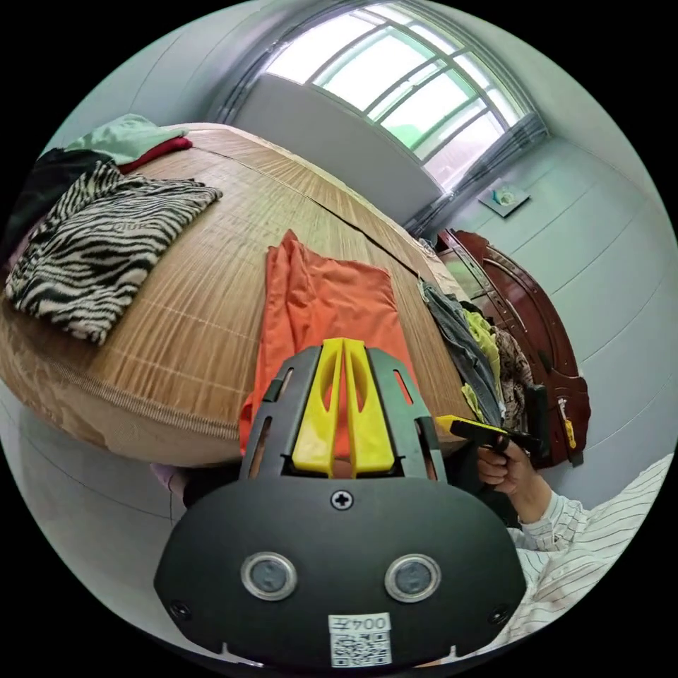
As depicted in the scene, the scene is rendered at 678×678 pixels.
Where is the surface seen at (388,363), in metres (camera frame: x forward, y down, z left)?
(0.103, 0.009, -0.024)

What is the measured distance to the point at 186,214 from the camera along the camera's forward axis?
0.22 metres

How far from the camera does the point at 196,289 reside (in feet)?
0.69

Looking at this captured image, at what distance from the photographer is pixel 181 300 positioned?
0.19 metres

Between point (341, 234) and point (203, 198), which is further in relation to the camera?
point (341, 234)

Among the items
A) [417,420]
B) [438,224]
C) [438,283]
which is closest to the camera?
[417,420]

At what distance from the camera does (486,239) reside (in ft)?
5.27

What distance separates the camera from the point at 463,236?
1769 millimetres

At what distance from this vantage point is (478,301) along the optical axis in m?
1.34

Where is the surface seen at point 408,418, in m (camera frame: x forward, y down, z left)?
(0.076, 0.030, -0.027)

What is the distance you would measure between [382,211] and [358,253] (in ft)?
6.55

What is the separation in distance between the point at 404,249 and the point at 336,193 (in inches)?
20.31

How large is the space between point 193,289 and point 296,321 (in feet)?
0.48

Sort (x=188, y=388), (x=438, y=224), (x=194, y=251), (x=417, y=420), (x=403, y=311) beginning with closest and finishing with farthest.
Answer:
(x=417, y=420) → (x=188, y=388) → (x=194, y=251) → (x=403, y=311) → (x=438, y=224)

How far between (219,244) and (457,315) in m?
0.78

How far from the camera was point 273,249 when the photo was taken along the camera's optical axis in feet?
1.05

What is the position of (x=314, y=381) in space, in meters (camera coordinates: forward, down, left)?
(0.092, 0.017, 0.013)

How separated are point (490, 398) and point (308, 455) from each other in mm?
752

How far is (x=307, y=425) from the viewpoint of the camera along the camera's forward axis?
73 mm

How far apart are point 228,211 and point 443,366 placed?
708mm

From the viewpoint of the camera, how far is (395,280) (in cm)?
68.8

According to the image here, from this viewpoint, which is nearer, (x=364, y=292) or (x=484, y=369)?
(x=364, y=292)

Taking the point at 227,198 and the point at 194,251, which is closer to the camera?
the point at 194,251
